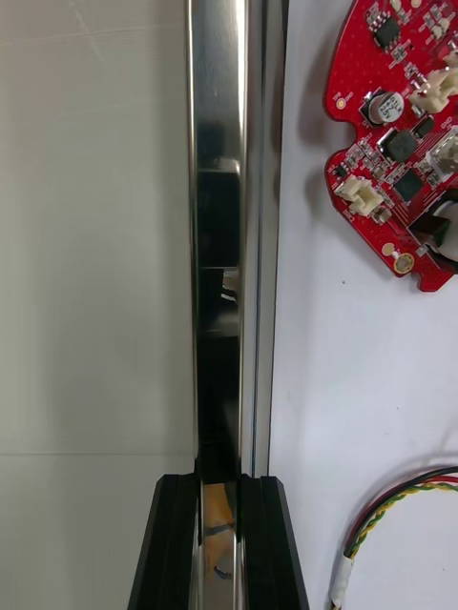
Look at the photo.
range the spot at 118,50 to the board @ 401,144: 80 mm
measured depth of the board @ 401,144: 100 mm
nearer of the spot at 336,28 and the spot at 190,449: the spot at 336,28
